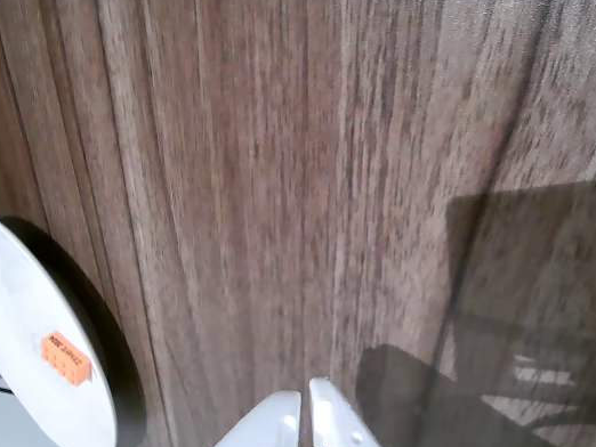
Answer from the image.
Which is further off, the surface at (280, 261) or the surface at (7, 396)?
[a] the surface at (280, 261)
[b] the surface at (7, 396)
[b]
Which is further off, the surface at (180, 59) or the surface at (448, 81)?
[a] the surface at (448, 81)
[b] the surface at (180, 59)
[b]
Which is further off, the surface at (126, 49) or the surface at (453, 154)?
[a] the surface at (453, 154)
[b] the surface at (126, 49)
[b]
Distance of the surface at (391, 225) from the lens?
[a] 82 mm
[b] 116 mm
[b]
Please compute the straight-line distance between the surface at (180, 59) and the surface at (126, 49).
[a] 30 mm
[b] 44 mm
[a]
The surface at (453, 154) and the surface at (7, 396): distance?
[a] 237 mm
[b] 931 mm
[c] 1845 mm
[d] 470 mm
[d]
